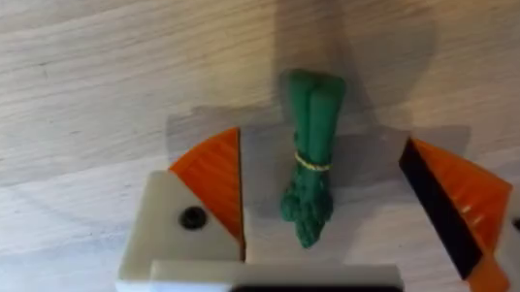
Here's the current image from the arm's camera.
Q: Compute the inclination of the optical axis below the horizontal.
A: 62 deg.
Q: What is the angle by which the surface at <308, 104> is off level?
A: 46 deg.
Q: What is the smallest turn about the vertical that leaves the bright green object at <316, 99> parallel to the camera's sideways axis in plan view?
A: 88 deg.
